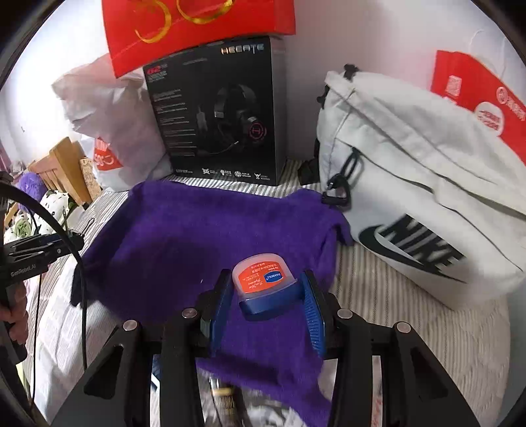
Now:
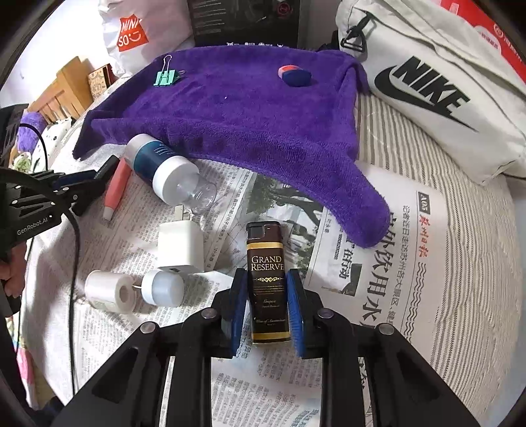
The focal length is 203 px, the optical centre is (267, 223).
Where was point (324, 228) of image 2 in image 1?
[289, 420]
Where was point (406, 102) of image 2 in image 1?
[392, 259]
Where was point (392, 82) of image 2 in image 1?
[377, 240]
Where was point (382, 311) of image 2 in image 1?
out of view
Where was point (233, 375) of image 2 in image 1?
out of view
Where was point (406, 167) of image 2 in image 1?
hidden
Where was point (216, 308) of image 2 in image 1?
on the gripper
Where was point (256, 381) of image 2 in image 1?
out of view
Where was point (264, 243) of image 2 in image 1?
out of view
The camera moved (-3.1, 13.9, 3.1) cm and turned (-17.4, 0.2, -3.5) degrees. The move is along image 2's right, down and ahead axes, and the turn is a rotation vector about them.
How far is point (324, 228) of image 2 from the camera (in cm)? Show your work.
In image 1: (289, 420)
Lens distortion: too large to triangulate
Depth by eye ≈ 14.0 cm
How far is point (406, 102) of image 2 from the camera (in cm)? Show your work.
In image 1: (392, 259)
Lens distortion: too large to triangulate
Depth by eye ≈ 17.4 cm
